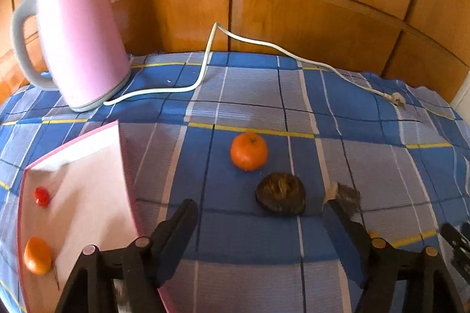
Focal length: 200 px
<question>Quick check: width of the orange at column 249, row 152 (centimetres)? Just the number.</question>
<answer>3.9</answer>
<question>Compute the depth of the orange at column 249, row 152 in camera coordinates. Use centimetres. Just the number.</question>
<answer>20.0</answer>
